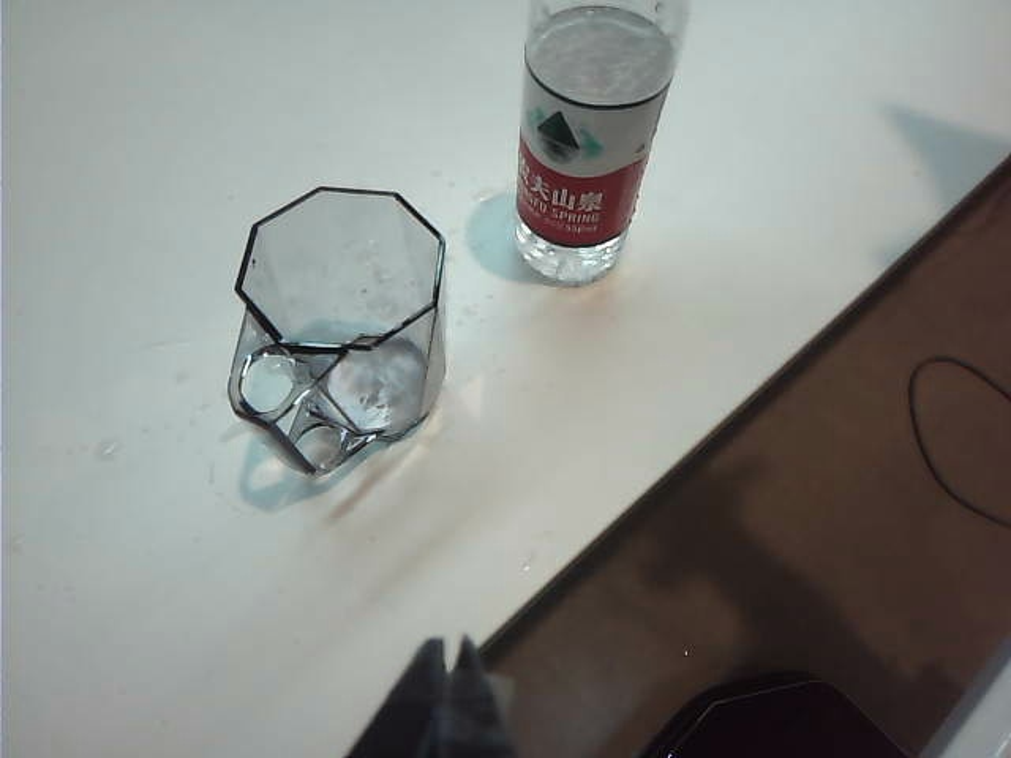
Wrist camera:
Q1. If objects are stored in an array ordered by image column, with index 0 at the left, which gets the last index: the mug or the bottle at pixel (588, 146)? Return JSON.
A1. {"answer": "the bottle"}

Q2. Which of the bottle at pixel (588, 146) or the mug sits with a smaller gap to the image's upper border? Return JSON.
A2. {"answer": "the bottle"}

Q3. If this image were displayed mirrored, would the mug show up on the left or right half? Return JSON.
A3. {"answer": "right"}

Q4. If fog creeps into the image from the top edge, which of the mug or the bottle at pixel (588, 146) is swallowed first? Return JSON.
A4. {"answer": "the bottle"}

